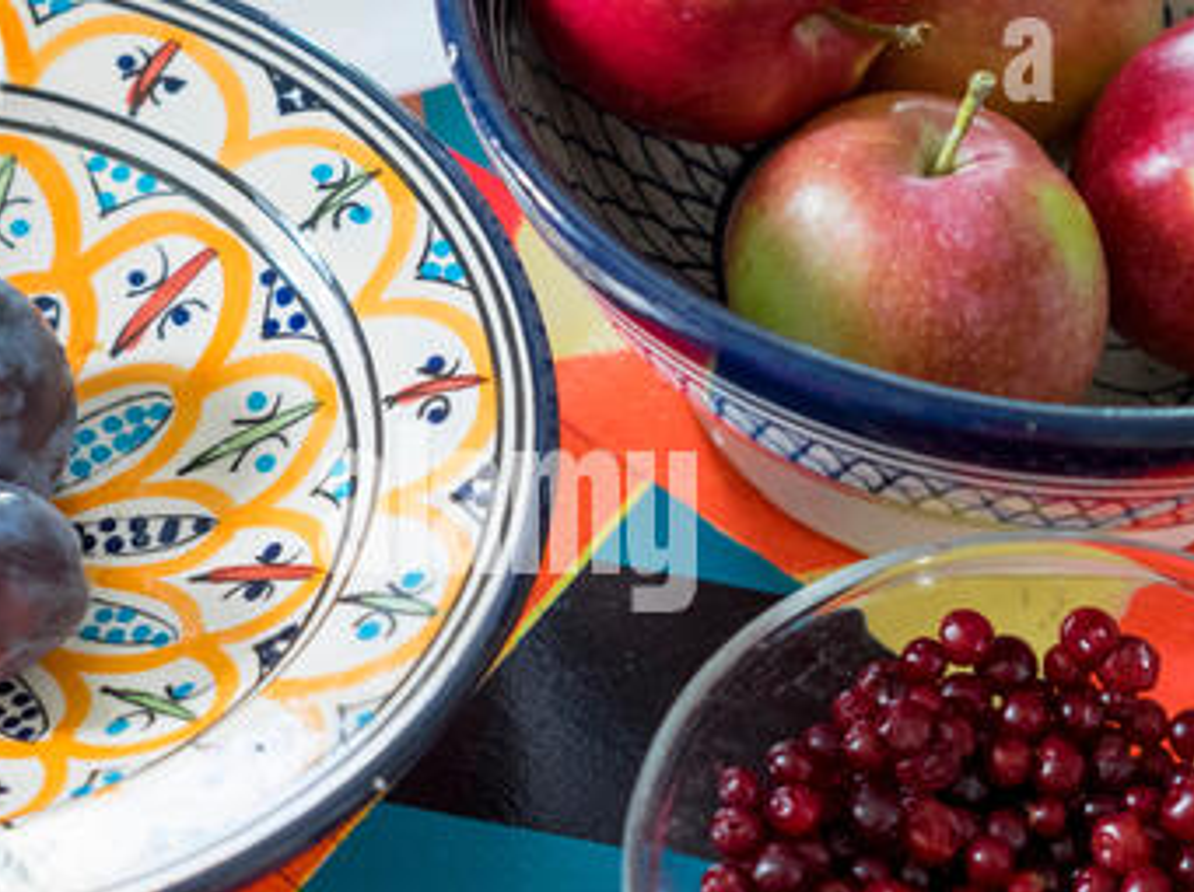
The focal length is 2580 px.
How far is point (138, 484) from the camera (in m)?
0.522
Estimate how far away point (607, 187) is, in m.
0.534
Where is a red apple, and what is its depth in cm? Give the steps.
Pixel: (926, 250)
Opposite edges: (744, 190), (1108, 309)
Span in the image = √((1108 - 744)² + (309 - 190)²) = 383 px
Physical span ≈ 7.3 cm
Depth = focal length · physical span / span in the image = 2580 · 7.3 / 383 = 49.2 cm
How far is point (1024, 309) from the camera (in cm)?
48.4
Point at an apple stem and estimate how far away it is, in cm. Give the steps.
Pixel: (964, 124)
Opposite edges: (936, 176), (985, 71)
Span in the image = √((985 - 936)² + (176 - 71)²) = 116 px
Physical span ≈ 2.2 cm
Depth = focal length · physical span / span in the image = 2580 · 2.2 / 116 = 48.9 cm
